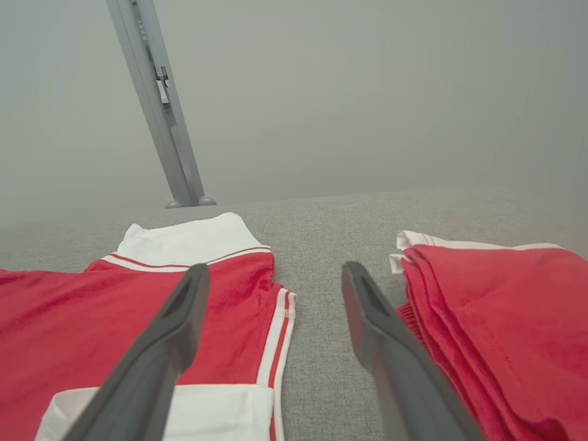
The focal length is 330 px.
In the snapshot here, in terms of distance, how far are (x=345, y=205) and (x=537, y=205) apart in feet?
0.677

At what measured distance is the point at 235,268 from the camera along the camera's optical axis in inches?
10.27

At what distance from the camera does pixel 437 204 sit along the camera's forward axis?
0.378 m

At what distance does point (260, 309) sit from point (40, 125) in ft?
2.292

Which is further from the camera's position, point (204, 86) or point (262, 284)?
point (204, 86)

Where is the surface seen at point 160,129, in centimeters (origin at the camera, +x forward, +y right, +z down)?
(65.4, -26.8, -18.2)

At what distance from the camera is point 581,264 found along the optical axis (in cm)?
21.7

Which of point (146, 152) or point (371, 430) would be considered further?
point (146, 152)

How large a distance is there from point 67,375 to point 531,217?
42.7 centimetres

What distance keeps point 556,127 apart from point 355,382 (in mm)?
667

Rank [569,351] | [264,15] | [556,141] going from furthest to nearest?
[556,141] > [264,15] > [569,351]

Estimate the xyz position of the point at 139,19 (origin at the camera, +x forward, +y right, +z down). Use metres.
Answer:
(0.569, -0.268, -0.348)

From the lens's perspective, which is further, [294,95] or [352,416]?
[294,95]

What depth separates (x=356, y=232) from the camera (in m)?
0.330

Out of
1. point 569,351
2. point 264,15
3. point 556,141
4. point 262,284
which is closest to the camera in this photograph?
point 569,351

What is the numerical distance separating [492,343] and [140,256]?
11.00 inches

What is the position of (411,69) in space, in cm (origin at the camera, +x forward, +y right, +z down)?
(58.9, 19.9, -25.6)

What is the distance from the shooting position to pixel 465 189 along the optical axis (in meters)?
0.412

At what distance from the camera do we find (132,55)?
0.588m

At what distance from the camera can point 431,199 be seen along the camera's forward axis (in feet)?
1.288

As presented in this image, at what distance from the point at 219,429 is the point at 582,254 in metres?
0.325

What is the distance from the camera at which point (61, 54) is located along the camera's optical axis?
581mm

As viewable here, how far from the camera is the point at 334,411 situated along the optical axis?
0.573 feet
